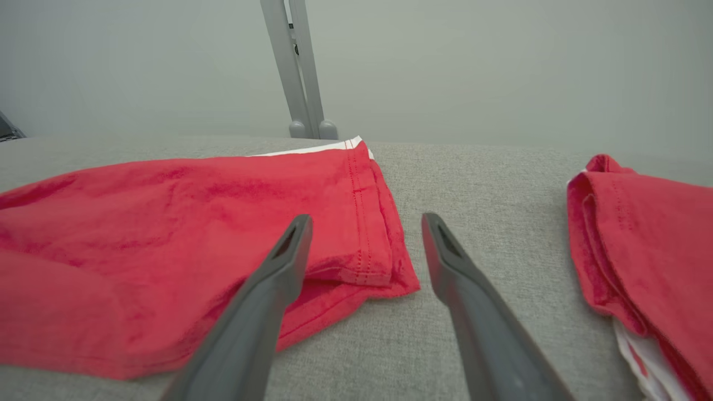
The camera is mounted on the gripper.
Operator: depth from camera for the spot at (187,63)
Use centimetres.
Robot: 58.0 centimetres
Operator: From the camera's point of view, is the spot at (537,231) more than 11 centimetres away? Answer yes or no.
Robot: yes
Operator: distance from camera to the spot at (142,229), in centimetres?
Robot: 18.1 centimetres
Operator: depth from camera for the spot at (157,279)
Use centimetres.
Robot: 15.5 centimetres
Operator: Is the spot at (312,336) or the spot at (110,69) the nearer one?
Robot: the spot at (312,336)
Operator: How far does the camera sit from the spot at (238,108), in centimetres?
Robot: 63.4 centimetres
